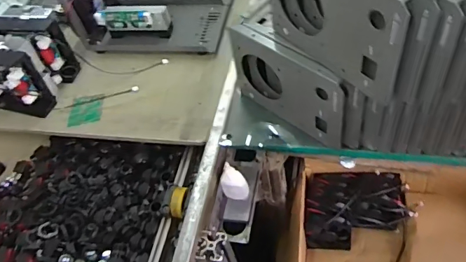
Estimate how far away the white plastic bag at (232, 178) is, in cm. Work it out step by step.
Edges: (224, 164), (247, 198)
Actual size: about 6.7 cm
Size in pixels = sqrt((247 - 224)^2 + (198 - 164)^2) = 41 px
Focal length: about 420 px
Distance from the camera = focal length * actual size / size in pixels = 420 * 6.7 / 41 = 68.6 cm
